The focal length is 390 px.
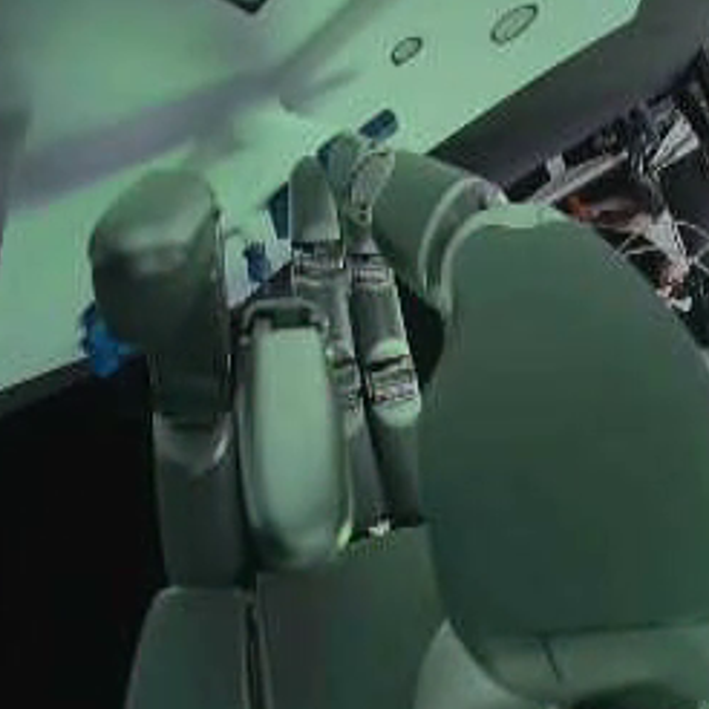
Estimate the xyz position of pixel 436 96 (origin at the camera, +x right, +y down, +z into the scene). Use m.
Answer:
(0.036, -0.100, 0.166)

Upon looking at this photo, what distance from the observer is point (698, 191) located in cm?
100.9

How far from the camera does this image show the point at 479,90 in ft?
0.59

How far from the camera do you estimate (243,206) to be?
0.575ft

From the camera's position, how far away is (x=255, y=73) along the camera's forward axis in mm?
100

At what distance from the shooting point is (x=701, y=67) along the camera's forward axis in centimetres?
33.1

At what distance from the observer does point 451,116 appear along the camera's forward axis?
7.92 inches

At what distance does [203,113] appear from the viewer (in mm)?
103

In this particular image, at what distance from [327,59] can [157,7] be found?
2.26 inches

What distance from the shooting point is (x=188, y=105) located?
0.10 m

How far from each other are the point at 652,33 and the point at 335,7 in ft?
0.93

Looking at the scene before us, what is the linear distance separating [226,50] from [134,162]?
43 millimetres

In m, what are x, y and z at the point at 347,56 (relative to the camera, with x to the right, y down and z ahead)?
(-0.006, -0.075, 0.109)

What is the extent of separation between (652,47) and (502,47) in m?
0.23

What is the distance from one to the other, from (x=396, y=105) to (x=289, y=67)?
0.223 ft

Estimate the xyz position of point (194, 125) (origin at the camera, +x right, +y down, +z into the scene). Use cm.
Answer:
(-5.0, -5.2, 10.6)

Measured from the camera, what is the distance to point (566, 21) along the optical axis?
138mm
